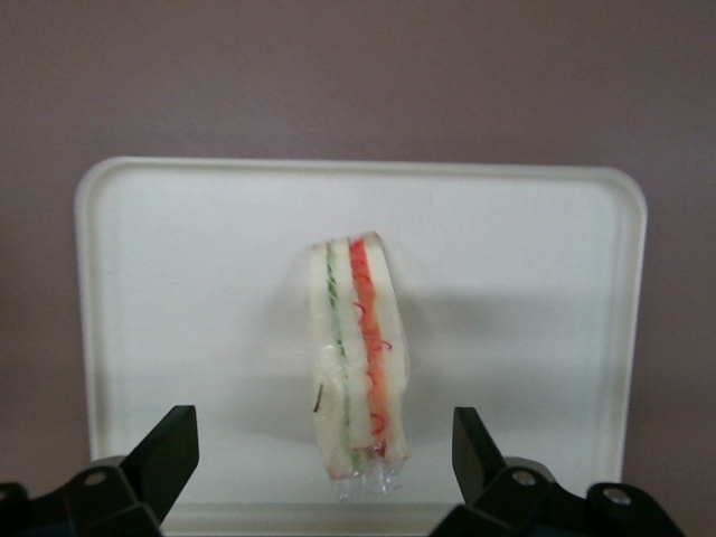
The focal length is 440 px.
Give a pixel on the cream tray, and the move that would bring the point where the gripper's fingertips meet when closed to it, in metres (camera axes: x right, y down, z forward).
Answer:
(169, 280), offset (-0.119, -0.048, 0.134)

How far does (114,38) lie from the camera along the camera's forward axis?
0.281 meters

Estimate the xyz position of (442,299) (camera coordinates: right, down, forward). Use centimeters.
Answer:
(5.7, 1.7, 30.5)

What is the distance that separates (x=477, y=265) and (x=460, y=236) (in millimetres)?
24

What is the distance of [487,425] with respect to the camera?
0.317m

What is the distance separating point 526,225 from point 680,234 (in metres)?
0.112

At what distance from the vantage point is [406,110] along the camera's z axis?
0.291 m

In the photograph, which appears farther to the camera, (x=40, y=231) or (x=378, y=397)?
(x=40, y=231)

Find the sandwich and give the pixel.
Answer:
[358,358]

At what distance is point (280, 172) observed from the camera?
291 mm

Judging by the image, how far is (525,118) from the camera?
29.4 cm

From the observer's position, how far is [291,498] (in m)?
0.318

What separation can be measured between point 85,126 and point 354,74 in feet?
0.596

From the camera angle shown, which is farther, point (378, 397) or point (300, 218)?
point (300, 218)

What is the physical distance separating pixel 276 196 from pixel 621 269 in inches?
9.74

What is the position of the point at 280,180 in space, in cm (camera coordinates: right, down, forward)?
(-5.4, -6.3, 29.2)

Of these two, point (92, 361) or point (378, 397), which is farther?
point (92, 361)

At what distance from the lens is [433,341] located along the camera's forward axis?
309mm

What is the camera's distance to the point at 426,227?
299mm
